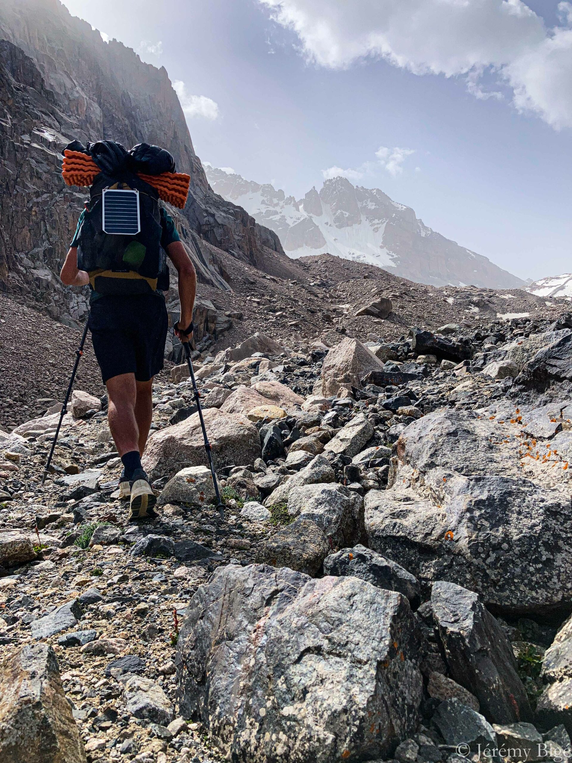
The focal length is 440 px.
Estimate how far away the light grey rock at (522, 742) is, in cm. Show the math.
Opposite edges: (497, 742), (543, 742)
Physical span ≈ 14.8 cm
Apparent span = 543 - 497 = 46 px
Depth = focal length × physical span / apparent span = 440 × 14.8 / 46 = 141.6 cm
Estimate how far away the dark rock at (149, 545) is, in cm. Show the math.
Opposite edges: (131, 549), (174, 550)
Physical span ≈ 27.0 cm
Apparent span = √((174 - 131)² + (550 - 549)²) = 43 px
Depth = focal length × physical span / apparent span = 440 × 27.0 / 43 = 276.3 cm
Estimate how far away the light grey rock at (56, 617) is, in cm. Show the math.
Opposite edges: (31, 634), (81, 609)
Physical span ≈ 26.2 cm
Apparent span = √((81 - 31)² + (634 - 609)²) = 56 px
Depth = focal length × physical span / apparent span = 440 × 26.2 / 56 = 205.9 cm
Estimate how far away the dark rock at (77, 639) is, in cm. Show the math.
Opposite edges: (57, 642), (96, 635)
Physical span ≈ 17.8 cm
Apparent span = √((96 - 57)² + (642 - 635)²) = 40 px
Depth = focal length × physical span / apparent span = 440 × 17.8 / 40 = 195.8 cm
